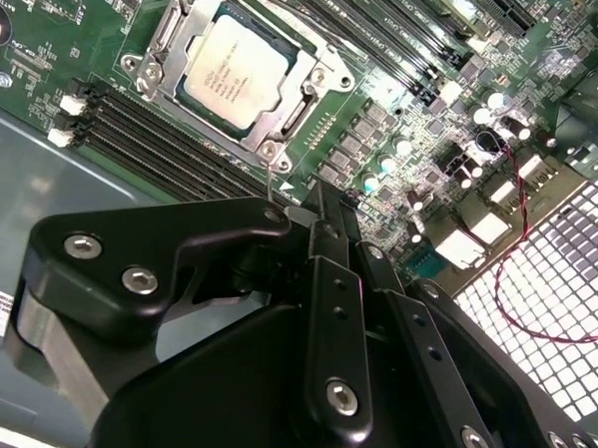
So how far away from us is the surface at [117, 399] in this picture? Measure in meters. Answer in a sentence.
In camera coordinates, the surface at [117, 399] has a depth of 0.056m.

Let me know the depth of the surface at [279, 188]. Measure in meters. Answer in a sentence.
In this image, the depth of the surface at [279, 188] is roughly 0.232m.

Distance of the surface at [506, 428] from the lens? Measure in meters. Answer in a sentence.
The z-distance from the camera to the surface at [506, 428] is 0.084m.

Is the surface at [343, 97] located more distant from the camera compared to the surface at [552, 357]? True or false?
true

